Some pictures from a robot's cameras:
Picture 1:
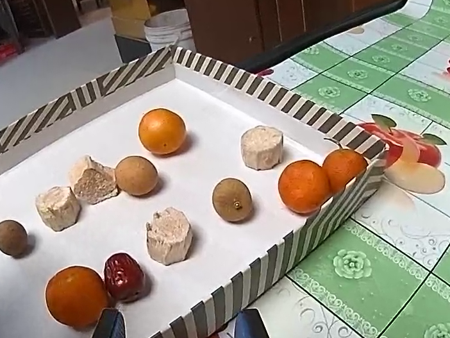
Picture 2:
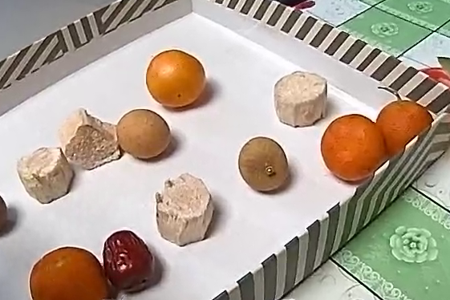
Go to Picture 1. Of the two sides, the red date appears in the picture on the left.
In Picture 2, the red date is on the left.
